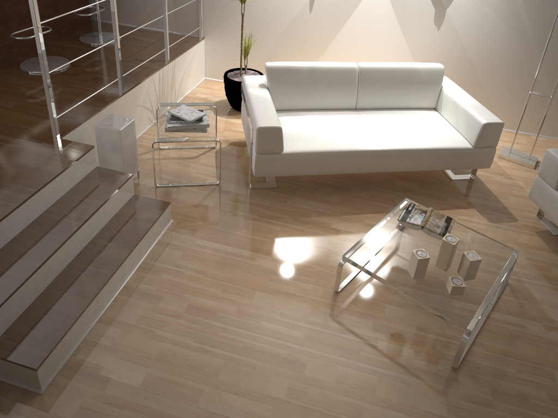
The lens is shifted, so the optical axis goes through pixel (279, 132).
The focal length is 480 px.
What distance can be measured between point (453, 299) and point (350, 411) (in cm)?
72

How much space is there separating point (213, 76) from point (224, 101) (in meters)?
0.56

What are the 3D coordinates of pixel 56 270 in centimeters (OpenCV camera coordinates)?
(-111, 69, 239)

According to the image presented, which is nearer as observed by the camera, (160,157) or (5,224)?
(5,224)

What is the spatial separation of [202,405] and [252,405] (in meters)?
0.21

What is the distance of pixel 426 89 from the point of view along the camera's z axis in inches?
151

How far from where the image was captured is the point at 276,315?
2461mm

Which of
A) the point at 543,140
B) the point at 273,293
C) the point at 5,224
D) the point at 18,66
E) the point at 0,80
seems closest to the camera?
the point at 5,224

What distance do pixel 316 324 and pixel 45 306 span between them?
131 cm

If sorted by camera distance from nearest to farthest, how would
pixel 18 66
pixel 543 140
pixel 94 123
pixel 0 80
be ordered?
pixel 94 123
pixel 0 80
pixel 18 66
pixel 543 140

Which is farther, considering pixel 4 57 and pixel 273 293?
pixel 4 57

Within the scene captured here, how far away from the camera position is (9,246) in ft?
7.71

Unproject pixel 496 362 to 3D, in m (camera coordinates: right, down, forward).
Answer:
(1.05, 1.11, 2.31)

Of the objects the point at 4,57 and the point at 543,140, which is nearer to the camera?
the point at 4,57

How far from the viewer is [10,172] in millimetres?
2638

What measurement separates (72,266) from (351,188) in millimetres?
1939

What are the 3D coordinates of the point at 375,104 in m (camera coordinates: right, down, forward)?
(0.77, -0.22, 3.81)

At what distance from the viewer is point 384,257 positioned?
8.33ft

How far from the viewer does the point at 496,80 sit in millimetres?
4369

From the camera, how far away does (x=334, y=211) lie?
327 centimetres

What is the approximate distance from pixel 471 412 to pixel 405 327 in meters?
0.47

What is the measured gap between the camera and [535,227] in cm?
326

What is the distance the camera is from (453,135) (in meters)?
3.52
